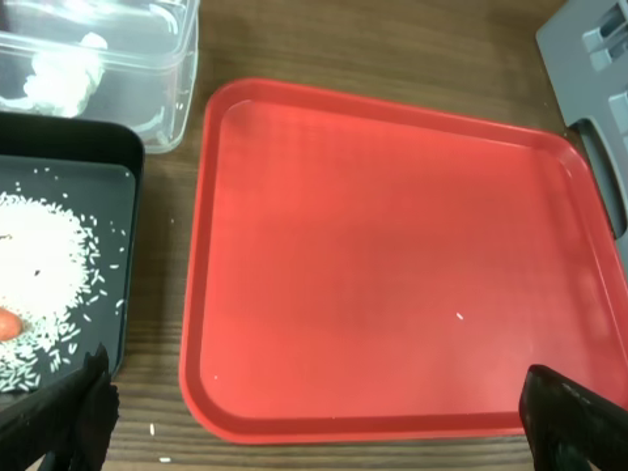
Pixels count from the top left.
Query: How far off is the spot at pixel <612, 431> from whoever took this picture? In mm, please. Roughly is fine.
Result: 65 millimeters, roughly.
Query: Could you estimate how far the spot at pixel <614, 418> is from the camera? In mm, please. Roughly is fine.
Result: Roughly 67 millimeters from the viewpoint.
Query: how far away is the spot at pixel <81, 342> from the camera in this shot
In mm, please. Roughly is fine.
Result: It's about 277 millimeters away.
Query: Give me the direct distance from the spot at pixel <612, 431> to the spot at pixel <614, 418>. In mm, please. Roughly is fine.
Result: Straight line: 3 millimeters.
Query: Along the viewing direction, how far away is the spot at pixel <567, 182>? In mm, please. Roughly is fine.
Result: Close to 455 millimeters.
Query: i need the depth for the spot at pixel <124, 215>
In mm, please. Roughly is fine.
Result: Roughly 318 millimeters from the viewpoint.
